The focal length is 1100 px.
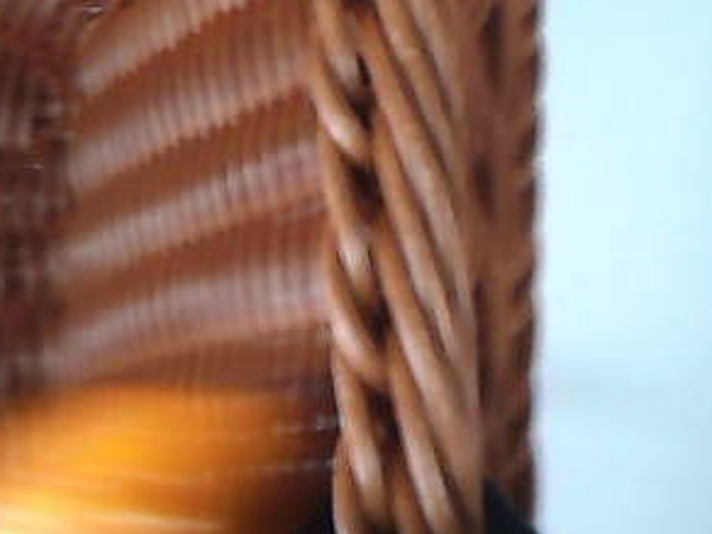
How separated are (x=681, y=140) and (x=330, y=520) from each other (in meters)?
0.232

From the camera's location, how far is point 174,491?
0.168 m

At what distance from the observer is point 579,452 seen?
29.9 cm

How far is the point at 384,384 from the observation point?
107 millimetres

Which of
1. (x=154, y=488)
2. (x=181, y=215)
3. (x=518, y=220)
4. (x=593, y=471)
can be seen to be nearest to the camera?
(x=518, y=220)

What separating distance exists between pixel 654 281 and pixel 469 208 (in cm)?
19.8

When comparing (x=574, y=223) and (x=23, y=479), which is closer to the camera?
(x=23, y=479)

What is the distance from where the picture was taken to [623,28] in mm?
337

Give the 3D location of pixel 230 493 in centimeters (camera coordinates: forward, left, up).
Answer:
(17.0, 1.9, -3.5)

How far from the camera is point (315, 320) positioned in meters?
0.205

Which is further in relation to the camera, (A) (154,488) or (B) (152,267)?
(B) (152,267)

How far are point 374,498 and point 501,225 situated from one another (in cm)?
4.4

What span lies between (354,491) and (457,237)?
0.027 m

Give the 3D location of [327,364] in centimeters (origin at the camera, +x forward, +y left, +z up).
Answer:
(19.9, 0.5, -1.8)

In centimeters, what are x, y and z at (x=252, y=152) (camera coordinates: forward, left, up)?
(22.7, 2.1, 2.4)

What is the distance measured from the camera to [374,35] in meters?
0.114

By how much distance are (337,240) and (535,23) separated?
54 millimetres

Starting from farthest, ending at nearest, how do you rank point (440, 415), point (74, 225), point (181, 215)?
1. point (74, 225)
2. point (181, 215)
3. point (440, 415)

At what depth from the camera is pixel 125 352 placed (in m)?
0.248

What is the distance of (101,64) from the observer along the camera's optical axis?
271 millimetres

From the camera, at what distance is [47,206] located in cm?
27.9

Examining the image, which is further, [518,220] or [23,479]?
[23,479]
